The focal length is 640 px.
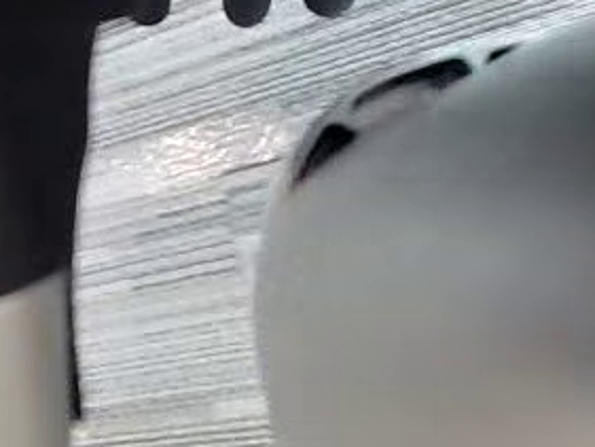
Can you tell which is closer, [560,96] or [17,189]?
[17,189]

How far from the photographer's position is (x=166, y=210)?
65.7cm

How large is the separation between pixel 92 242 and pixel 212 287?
14.6cm

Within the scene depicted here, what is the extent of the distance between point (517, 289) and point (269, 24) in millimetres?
548

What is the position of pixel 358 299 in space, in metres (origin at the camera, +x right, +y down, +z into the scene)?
(0.014, 0.018, 0.166)

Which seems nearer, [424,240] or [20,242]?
[20,242]

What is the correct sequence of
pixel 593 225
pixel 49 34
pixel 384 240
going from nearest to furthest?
pixel 49 34 → pixel 593 225 → pixel 384 240

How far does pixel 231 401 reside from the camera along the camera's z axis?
2.103ft

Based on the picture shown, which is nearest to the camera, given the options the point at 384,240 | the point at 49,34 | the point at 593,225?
the point at 49,34

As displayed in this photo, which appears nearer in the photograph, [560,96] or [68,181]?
[68,181]

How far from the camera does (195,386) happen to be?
0.649 metres

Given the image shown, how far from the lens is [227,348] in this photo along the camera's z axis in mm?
643

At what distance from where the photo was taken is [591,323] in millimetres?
129

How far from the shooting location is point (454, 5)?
0.607 metres

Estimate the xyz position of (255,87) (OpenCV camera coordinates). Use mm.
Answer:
(-42, -137, 641)

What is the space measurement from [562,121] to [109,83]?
0.598 m

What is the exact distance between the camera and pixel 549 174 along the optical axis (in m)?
0.145

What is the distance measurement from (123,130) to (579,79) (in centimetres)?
57.0

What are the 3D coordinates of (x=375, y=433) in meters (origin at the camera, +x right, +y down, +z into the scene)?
(0.017, 0.047, 0.158)

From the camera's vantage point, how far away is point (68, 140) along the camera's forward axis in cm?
4.9

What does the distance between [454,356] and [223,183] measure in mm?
517

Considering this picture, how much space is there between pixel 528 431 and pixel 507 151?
5.8 cm

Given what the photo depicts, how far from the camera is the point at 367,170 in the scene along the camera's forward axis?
184 mm
